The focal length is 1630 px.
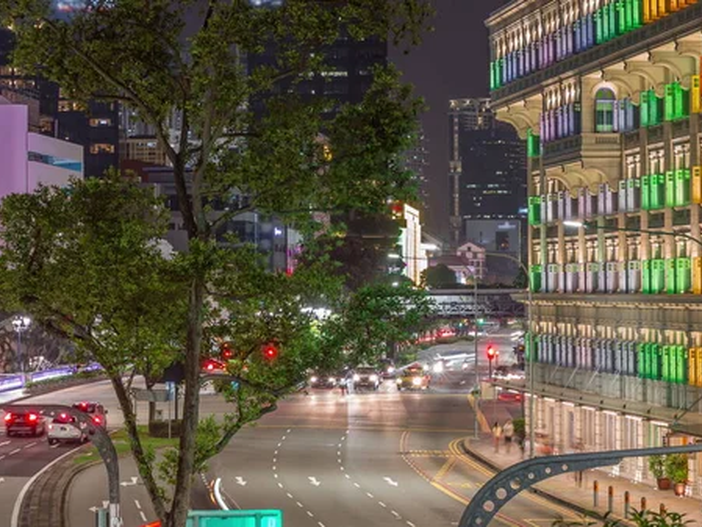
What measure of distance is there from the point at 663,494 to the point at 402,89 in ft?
118

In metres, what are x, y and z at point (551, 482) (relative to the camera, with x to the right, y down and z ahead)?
(8.35, 9.14, 68.11)

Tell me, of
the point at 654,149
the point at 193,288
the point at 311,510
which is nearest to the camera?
the point at 193,288

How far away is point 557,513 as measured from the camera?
58951 millimetres

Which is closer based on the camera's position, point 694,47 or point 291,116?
point 291,116

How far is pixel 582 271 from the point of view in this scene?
7879cm

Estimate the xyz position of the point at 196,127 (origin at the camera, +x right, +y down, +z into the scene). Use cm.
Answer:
(-305, -268, 3219)

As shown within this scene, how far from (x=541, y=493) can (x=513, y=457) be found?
13.6m

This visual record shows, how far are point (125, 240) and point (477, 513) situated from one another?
15905mm

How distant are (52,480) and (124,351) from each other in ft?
117

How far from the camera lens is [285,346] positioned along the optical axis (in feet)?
107

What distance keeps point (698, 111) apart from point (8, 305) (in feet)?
122

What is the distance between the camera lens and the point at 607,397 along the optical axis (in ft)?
244

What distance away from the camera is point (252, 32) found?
3005 centimetres

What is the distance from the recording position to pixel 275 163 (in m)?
31.7

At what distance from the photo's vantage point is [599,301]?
75410 mm

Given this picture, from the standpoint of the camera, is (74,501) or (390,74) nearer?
(390,74)

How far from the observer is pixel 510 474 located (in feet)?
50.4

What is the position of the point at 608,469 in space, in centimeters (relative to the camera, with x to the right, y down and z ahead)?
(1169, 935, 7391)

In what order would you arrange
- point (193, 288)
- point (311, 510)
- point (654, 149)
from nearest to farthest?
point (193, 288) < point (311, 510) < point (654, 149)

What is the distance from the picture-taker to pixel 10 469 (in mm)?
70723

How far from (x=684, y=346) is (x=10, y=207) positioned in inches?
1525

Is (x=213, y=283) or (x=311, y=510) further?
(x=311, y=510)
